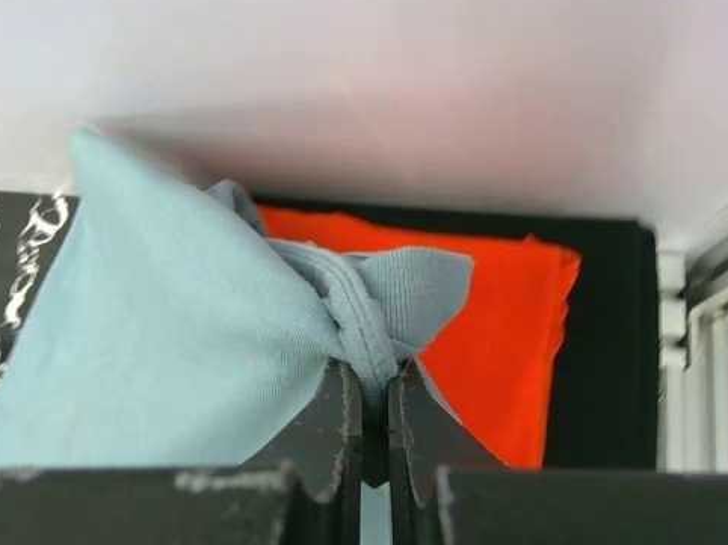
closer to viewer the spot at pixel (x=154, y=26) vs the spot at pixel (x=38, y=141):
the spot at pixel (x=154, y=26)
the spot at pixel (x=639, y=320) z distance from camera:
30.2 centimetres
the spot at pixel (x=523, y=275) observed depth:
29.1 centimetres
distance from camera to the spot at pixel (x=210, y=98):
26.3 centimetres
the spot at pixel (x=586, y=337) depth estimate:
29.6 centimetres
